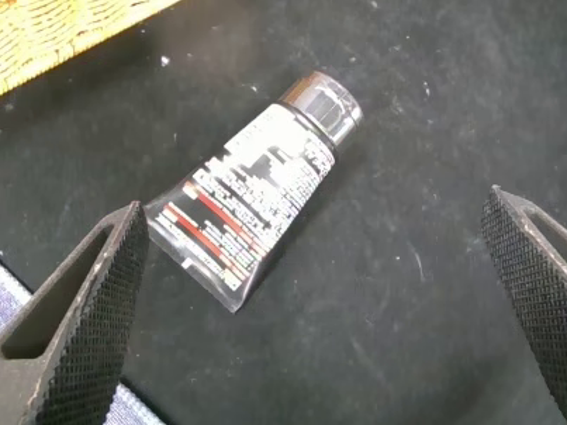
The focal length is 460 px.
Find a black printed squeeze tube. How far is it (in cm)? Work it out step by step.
Location: (223, 218)
Endpoints: (184, 267), (345, 88)
Apparent size = √((345 - 184)² + (267 - 88)²) = 241 px
Actual size ≈ 13.1 cm
Distance from the camera = focal length · actual size / apparent size = 460 · 13.1 / 241 = 25.0 cm
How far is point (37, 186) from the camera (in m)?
0.24
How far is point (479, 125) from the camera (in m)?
0.32
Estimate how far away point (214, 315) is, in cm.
24.3
